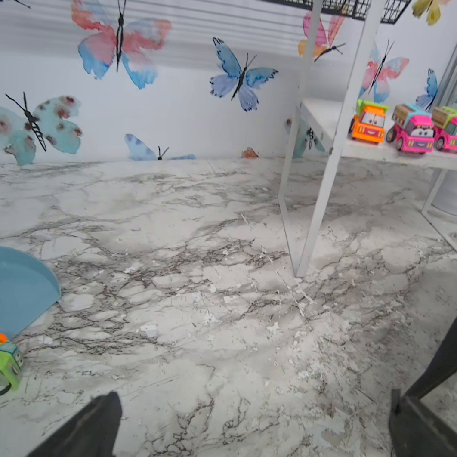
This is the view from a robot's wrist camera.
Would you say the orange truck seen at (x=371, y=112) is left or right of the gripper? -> Right
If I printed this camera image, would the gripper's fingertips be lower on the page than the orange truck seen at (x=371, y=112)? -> Yes
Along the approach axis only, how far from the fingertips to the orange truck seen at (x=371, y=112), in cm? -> 23.1 cm
